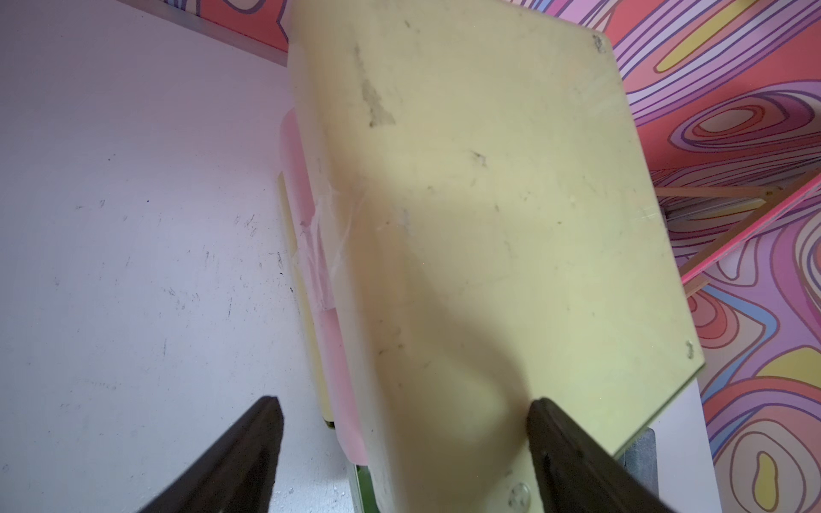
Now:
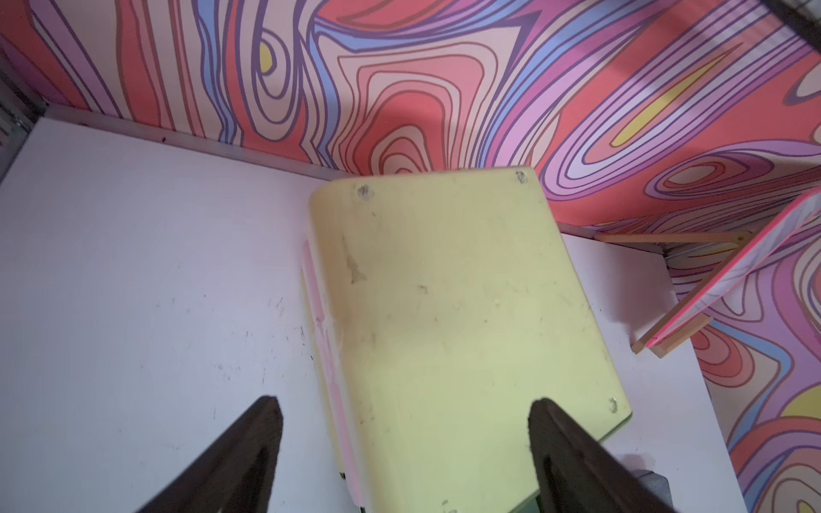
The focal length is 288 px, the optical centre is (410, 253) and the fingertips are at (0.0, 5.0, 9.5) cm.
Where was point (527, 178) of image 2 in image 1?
[605, 48]
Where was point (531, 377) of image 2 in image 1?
[608, 306]
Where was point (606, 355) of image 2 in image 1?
[681, 289]
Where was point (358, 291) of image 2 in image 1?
[381, 140]
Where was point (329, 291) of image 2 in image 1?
[328, 145]
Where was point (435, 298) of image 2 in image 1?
[495, 176]
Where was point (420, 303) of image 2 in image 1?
[476, 179]
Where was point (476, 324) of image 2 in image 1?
[548, 225]
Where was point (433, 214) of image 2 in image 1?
[493, 55]
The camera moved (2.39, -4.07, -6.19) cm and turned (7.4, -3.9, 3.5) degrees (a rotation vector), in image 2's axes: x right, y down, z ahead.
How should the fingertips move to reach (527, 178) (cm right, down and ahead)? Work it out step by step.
Same point in image 1: (605, 48)
Lens distortion: small
With the camera's turn undone = (605, 48) rotated by (-7.4, 3.9, -3.5) degrees = (606, 81)
Parallax in y = 81 - 178 = -97 px
Pixels from centre = 81 - 253 = -172 px
Depth = (focal length · move down - pixels from centre · move ahead) / parallax = (288 · (-4.07) - (-172) · (-6.19)) / (-97) = (-1172.16 - 1064.68) / (-97) = -2236.84 / (-97) = 23.1 cm
Right of the camera ≈ 9.4 cm
Down from the camera ≈ -5.6 cm
Offset = (right, down, depth) - fingertips = (9.4, -5.6, 23.1) - (0.0, 5.0, 9.5) = (9.4, -10.6, 13.6) cm
Between the fingers? no
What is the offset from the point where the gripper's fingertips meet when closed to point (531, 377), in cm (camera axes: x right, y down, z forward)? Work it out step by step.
Same point in image 1: (608, 306)
Lens distortion: small
With the camera's turn undone = (608, 306) rotated by (-7.4, 3.9, -3.5) degrees = (650, 335)
Parallax in x = 650 - 531 = 119 px
Pixels from centre = 650 - 410 = 240 px
Depth = (focal length · move right - pixels from centre · move ahead) / parallax = (288 · 2.39 - 240 · (-6.19)) / 119 = (688.32 - (-1485.6)) / 119 = 2173.92 / 119 = 18.3 cm
Right of the camera ≈ 7.7 cm
Down from the camera ≈ 7.4 cm
Offset = (right, down, depth) - fingertips = (7.7, 7.4, 18.3) - (0.0, 5.0, 9.5) = (7.7, 2.4, 8.8) cm
Between the fingers? no
